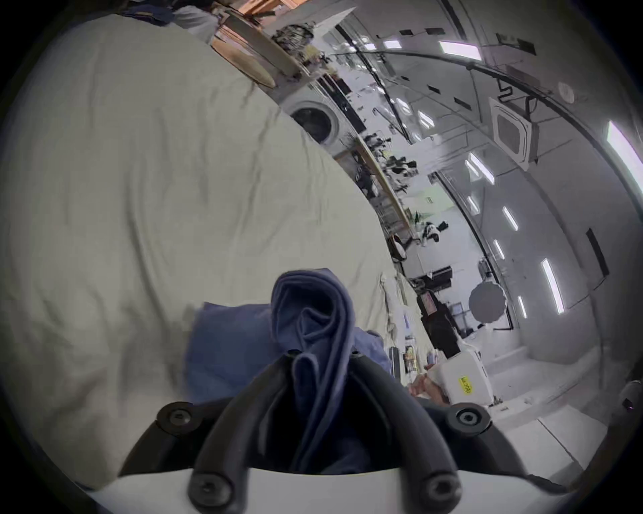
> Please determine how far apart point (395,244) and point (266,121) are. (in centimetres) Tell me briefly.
Point (395,244) and point (266,121) are 403.8 cm apart.
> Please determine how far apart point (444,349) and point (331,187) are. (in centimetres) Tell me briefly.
Point (444,349) and point (331,187) are 66.5 cm apart.
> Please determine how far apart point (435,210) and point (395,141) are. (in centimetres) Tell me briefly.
Point (435,210) and point (395,141) are 365.2 cm apart.
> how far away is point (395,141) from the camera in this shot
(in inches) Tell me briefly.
The distance from the camera to point (395,141) is 244.2 in.
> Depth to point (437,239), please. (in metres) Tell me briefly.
In this image, the depth of point (437,239) is roughly 3.757 m.
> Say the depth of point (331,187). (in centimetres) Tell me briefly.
From where the picture was taken, point (331,187) is about 72.5 cm away.
